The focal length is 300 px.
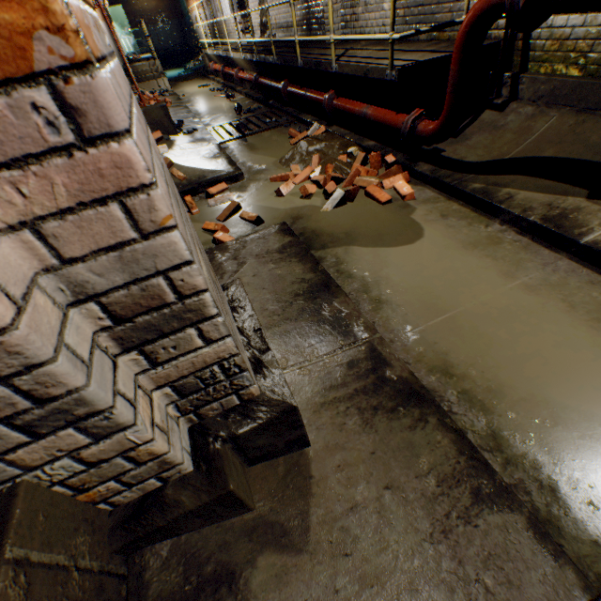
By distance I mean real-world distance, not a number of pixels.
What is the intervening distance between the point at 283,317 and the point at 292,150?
336 centimetres

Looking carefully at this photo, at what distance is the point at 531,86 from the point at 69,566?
494cm

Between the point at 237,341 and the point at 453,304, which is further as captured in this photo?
the point at 453,304

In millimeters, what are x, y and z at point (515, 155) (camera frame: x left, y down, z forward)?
(-2181, -1475, 3055)

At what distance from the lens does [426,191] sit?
324 cm

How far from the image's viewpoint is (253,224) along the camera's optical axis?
330 centimetres

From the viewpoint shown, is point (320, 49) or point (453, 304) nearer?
point (453, 304)

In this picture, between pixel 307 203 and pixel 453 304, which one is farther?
pixel 307 203

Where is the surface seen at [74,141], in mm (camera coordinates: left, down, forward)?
(376, -265, 500)

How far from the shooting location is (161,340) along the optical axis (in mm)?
818

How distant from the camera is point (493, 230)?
2.58 meters

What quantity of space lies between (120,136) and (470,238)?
8.82 feet

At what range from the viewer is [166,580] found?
2.96 ft

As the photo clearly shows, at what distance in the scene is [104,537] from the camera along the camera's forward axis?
2.88ft

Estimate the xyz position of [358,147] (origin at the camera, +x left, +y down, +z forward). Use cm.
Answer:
(-82, -216, 426)

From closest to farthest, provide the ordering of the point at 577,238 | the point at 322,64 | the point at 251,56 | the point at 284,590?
the point at 284,590, the point at 577,238, the point at 322,64, the point at 251,56

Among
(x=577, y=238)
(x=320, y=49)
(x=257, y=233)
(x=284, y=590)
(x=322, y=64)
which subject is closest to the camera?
(x=284, y=590)

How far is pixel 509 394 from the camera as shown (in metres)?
1.58

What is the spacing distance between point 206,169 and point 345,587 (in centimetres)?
466

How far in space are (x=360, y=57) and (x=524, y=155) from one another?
263 cm

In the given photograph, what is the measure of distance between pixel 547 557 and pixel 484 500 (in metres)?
0.22

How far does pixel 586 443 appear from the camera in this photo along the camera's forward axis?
54.1 inches

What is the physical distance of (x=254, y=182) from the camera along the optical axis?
4.13 metres
